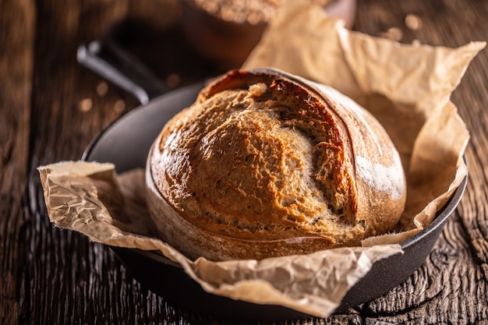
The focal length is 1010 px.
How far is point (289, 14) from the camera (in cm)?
94.4
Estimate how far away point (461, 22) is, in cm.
123.3
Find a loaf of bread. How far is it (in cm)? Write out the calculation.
Pixel: (272, 171)
Endpoints: (146, 174), (401, 167)
Size in pixels = √((401 - 146)² + (174 - 167)²) = 255 px
True size ≈ 19.0 cm
Distance from the camera = focal length · true size / size in pixels = 1010 · 19.0 / 255 = 75.3 cm
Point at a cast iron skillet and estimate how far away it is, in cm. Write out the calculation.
Pixel: (165, 271)
Endpoints: (78, 59), (371, 299)
Size in pixels = √((371 - 78)² + (299 - 59)²) = 379 px
True size ≈ 29.0 cm
Distance from the camera = focal length · true size / size in pixels = 1010 · 29.0 / 379 = 77.3 cm
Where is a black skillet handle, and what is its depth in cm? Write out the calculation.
Pixel: (121, 69)
Endpoints: (80, 45), (162, 93)
Size in pixels = √((162 - 80)² + (93 - 45)²) = 95 px
True size ≈ 9.7 cm
Distance from the camera = focal length · true size / size in pixels = 1010 · 9.7 / 95 = 103.1 cm
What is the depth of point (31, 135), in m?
1.05
